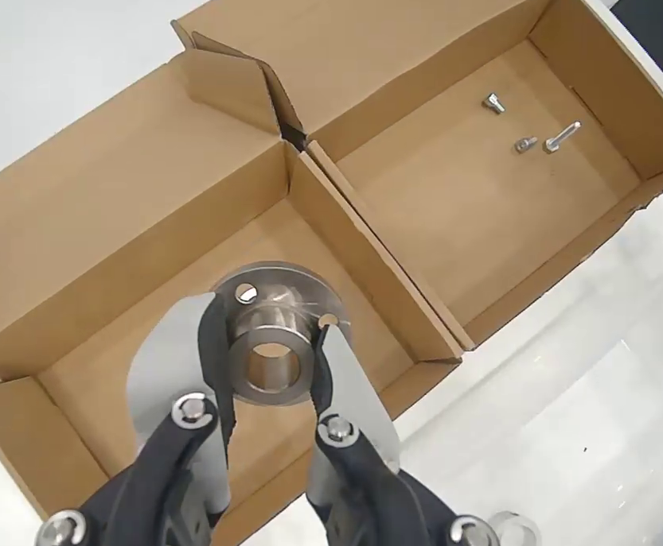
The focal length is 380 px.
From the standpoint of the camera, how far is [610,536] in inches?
14.26

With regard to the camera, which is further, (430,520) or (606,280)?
(606,280)

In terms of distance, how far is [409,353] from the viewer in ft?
1.188

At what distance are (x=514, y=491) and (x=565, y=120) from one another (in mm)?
386

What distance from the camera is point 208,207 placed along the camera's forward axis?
1.032ft

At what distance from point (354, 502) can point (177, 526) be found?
0.037 m

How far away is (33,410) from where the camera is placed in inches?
10.20

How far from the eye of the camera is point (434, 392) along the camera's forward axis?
360 millimetres

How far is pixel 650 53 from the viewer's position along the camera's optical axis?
104.2 cm

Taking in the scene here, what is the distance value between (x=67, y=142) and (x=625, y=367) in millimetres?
653

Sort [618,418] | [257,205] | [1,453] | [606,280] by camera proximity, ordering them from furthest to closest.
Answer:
[606,280] → [618,418] → [257,205] → [1,453]

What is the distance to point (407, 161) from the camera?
414 millimetres

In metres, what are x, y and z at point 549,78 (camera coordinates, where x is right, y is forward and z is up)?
(0.233, 0.472, 0.208)

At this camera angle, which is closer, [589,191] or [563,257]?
[563,257]

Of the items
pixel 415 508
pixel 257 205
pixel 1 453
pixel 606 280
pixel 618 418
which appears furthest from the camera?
pixel 606 280

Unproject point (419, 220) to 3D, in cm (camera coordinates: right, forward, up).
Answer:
(8.4, 40.1, 5.0)

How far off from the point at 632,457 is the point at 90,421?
20.60 inches

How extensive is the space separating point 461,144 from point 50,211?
0.424 metres

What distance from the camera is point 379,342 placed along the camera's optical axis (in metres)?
0.361

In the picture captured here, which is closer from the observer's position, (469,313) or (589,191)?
(469,313)

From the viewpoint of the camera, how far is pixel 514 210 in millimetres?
422

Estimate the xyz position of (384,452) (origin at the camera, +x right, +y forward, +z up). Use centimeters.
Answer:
(1.3, 8.6, -4.2)

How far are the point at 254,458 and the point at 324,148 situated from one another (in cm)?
28.3
